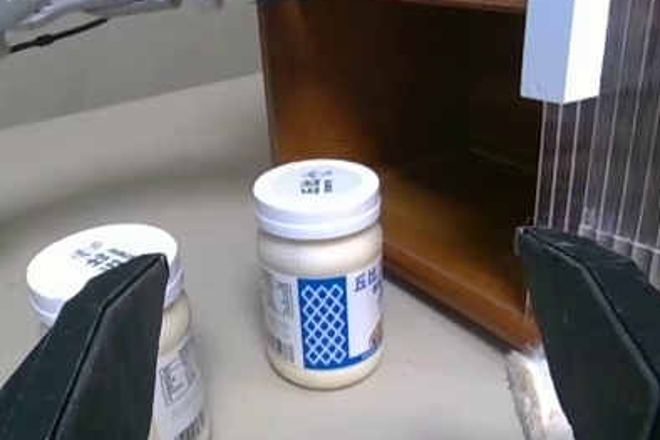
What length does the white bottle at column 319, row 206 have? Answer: about 0.099 metres
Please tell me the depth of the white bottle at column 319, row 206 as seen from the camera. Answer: about 0.263 metres
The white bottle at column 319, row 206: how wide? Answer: about 0.050 metres
